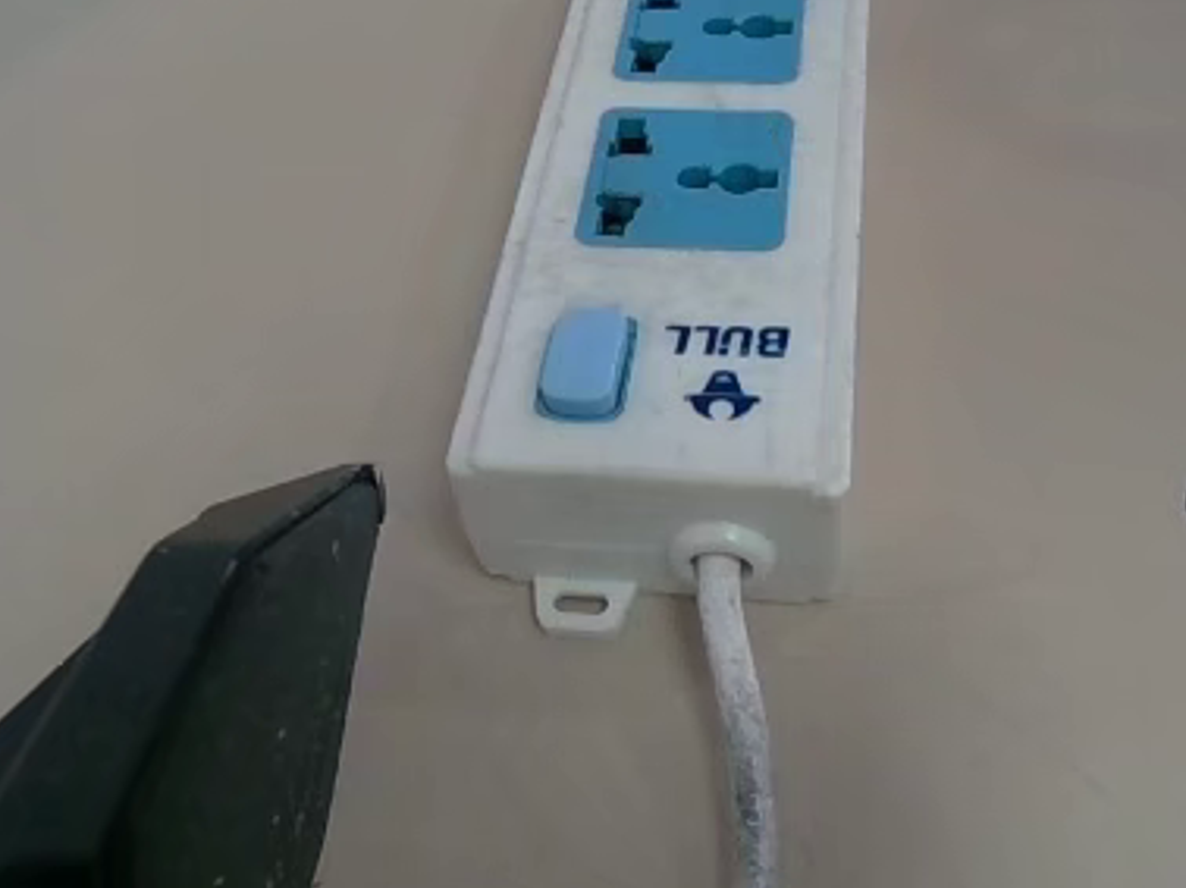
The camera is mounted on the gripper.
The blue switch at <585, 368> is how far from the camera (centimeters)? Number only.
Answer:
17.1
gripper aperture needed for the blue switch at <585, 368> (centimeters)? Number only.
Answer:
1.2
